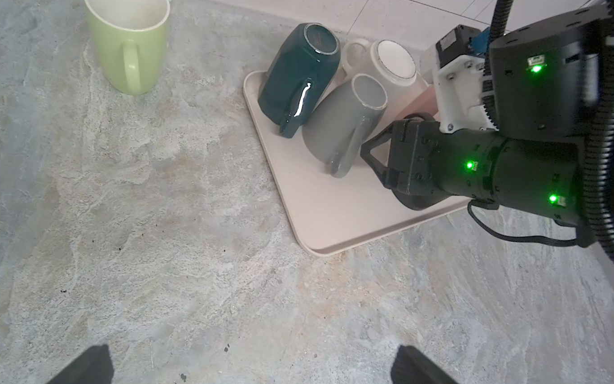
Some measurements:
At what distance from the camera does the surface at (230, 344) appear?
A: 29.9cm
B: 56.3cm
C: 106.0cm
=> A
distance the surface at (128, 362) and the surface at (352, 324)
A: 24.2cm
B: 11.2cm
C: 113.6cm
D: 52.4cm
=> A
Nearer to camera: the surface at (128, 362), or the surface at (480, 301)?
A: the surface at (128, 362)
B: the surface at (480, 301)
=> A
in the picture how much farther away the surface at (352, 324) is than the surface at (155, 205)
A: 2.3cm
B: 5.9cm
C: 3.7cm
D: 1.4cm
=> B
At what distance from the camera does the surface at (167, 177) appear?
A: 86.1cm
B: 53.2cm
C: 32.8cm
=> C
